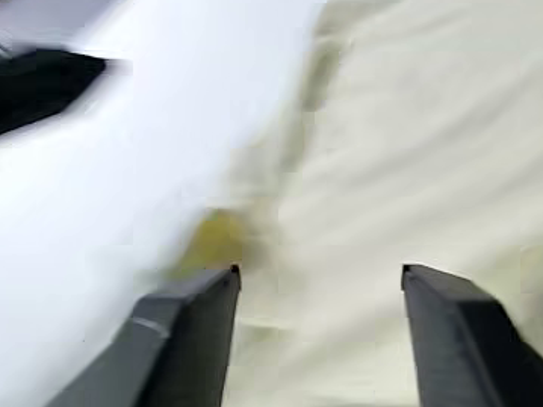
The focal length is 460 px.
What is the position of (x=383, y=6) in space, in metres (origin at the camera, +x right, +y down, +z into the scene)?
(0.085, -0.147, 0.353)

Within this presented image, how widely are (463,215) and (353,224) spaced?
0.054m

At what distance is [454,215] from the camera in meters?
0.200

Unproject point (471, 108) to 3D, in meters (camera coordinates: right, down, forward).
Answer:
(0.106, -0.051, 0.238)

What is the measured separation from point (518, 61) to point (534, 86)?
0.084ft

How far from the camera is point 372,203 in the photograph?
9.10 inches

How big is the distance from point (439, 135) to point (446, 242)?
7.1 centimetres

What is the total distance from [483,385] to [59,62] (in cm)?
22.5

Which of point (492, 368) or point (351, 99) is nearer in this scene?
point (492, 368)

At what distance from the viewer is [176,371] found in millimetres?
66

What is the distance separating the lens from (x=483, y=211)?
19.4 centimetres

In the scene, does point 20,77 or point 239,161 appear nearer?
point 20,77

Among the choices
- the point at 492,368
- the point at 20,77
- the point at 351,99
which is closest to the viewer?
the point at 492,368

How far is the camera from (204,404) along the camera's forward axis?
7.7cm

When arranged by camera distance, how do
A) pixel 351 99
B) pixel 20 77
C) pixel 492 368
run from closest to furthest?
1. pixel 492 368
2. pixel 20 77
3. pixel 351 99

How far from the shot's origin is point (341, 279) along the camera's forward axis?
0.209 metres

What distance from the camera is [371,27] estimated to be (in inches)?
13.50

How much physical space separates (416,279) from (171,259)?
0.698 ft

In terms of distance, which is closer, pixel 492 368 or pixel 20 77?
pixel 492 368

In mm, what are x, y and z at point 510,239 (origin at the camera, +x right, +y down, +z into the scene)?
(98, 15, 178)

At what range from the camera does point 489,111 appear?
23.0cm

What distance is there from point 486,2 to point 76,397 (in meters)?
0.320

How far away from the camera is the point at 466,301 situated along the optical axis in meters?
0.070
